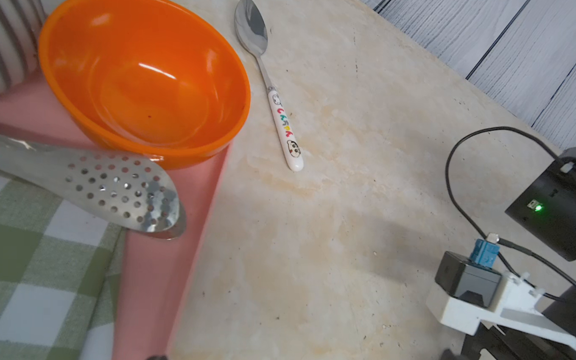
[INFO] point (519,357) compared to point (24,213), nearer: Point (24,213).
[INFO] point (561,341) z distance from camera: 0.168 m.
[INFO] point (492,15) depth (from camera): 0.497 m.
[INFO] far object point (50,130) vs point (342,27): Point (342,27).
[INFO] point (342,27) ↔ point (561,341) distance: 0.400 m.
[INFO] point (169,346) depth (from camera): 0.160 m.
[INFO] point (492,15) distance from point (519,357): 0.523 m.
